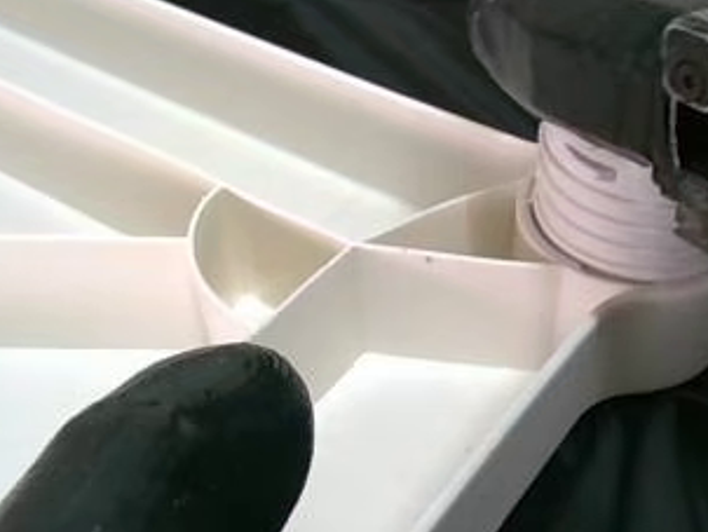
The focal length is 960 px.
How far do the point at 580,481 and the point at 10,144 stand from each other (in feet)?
0.579

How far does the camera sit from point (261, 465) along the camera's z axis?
8.5 cm

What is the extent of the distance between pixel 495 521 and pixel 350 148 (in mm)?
126

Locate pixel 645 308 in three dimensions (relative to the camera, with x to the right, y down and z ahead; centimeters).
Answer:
(6.1, 0.9, 19.4)

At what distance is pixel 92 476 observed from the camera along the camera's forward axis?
70 mm

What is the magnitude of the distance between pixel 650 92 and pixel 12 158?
181 mm

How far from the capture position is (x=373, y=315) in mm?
209

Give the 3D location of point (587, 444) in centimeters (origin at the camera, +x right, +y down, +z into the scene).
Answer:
(4.8, 3.7, 19.2)

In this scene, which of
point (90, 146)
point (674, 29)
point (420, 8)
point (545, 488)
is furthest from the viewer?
point (420, 8)

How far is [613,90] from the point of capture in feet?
0.545

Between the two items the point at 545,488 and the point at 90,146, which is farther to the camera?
the point at 90,146

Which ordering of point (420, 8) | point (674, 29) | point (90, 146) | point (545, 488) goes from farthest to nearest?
point (420, 8)
point (90, 146)
point (545, 488)
point (674, 29)

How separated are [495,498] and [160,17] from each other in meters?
0.184

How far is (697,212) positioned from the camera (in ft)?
0.520

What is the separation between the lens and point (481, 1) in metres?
0.202

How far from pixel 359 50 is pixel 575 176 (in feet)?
0.462

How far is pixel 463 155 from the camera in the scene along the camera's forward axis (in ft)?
0.800

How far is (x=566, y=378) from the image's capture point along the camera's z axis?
180 mm

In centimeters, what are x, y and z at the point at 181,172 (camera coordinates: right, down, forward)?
(-4.0, -2.2, 24.0)

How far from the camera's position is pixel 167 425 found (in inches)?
2.98

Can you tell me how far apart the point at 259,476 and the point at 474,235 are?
0.481 ft

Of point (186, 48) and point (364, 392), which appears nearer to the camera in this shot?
point (364, 392)

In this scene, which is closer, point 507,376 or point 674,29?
point 674,29
